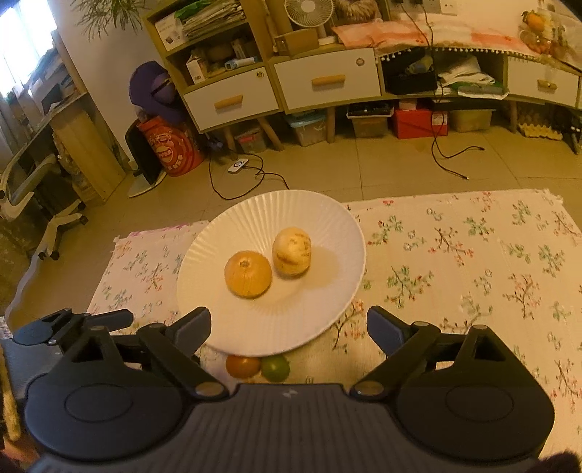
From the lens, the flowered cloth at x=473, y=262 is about 0.244 m away.
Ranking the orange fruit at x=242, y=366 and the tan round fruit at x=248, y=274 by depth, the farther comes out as the tan round fruit.
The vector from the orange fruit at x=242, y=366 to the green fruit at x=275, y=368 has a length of 0.033 m.
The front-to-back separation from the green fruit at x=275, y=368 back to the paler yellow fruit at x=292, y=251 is 0.045 m.
